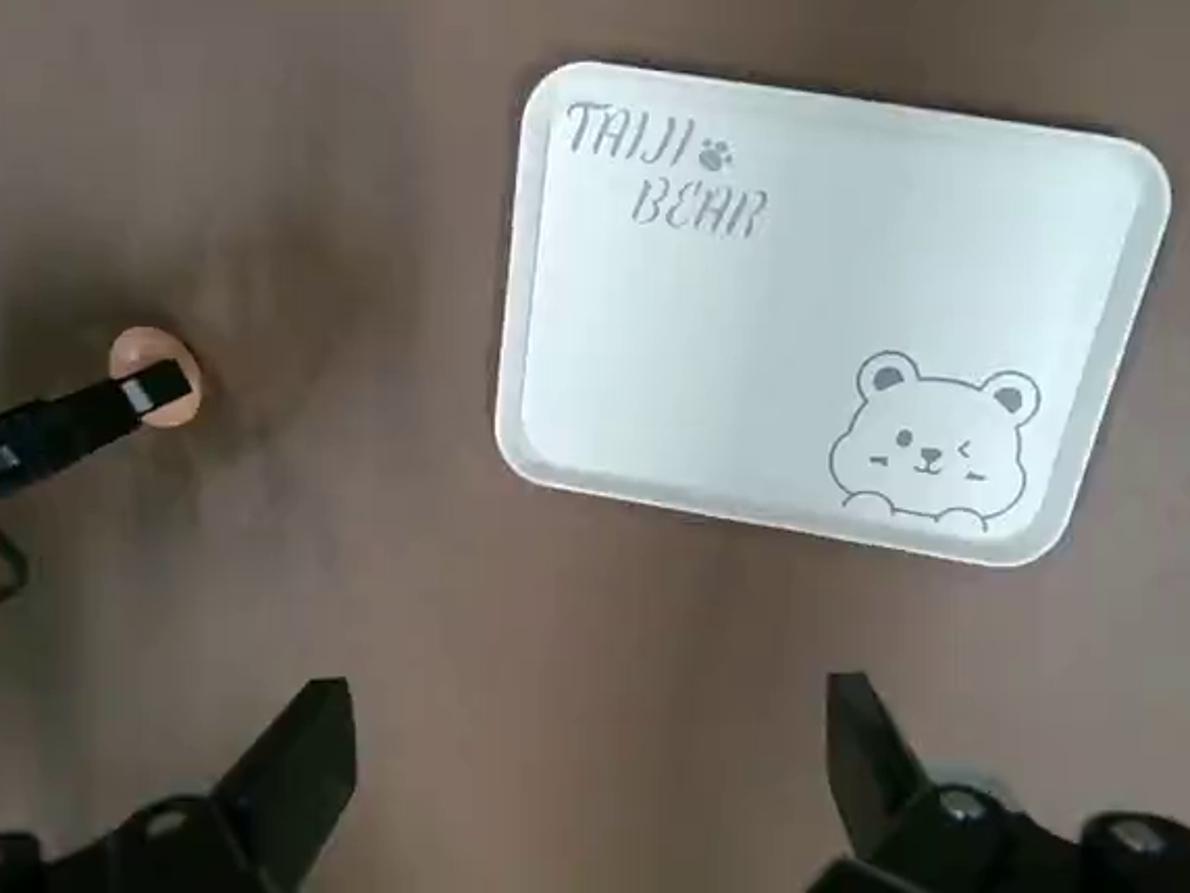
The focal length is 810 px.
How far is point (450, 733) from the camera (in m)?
0.52
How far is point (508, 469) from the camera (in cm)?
46.4
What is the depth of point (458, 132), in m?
0.41
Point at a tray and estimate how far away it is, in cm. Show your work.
Location: (820, 315)
Edge pixels: (511, 272), (1120, 361)
Size in the image = √((1120 - 511)² + (361 - 272)²) = 615 px
True size ≈ 31.4 cm
Distance = focal length · true size / size in the image = 810 · 31.4 / 615 = 41.4 cm
